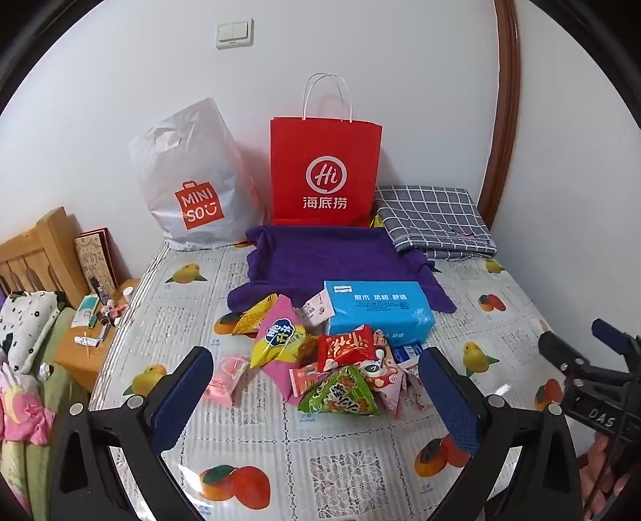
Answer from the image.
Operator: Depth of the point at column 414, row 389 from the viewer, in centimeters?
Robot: 27.9 centimeters
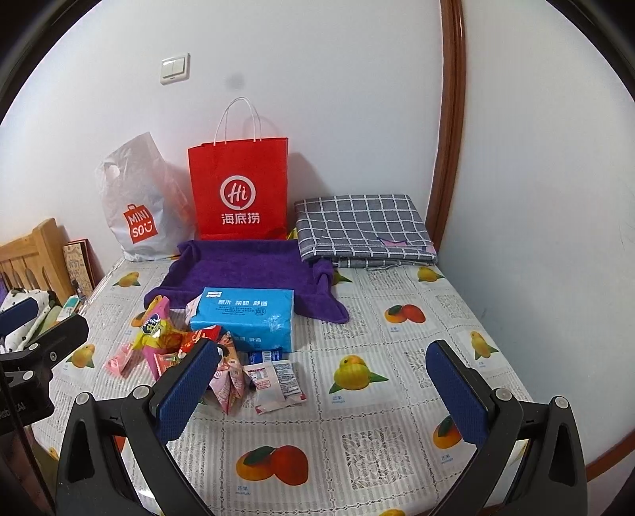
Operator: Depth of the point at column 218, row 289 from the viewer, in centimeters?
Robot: 37.5 centimeters
